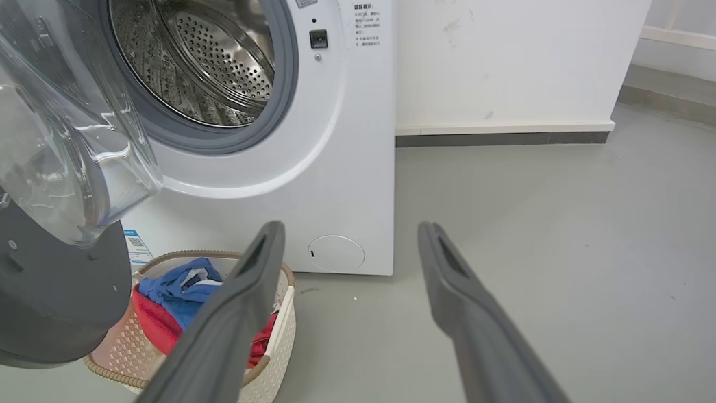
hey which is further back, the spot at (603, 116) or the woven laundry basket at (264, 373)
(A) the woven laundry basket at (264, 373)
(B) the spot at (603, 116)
(B)
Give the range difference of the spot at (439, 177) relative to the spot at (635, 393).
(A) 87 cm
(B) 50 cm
(B)
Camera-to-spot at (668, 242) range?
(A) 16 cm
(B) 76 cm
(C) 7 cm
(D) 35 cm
(B)
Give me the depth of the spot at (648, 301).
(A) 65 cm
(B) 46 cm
(A)
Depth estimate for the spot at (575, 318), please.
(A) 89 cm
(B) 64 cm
(B)
